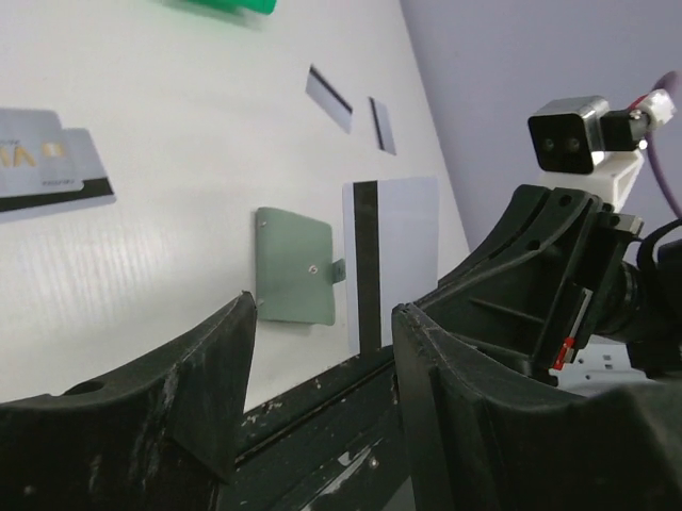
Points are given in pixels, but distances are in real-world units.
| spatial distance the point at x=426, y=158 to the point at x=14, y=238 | 0.631 m |
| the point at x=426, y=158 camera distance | 0.741 m |
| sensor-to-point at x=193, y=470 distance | 0.088 m |
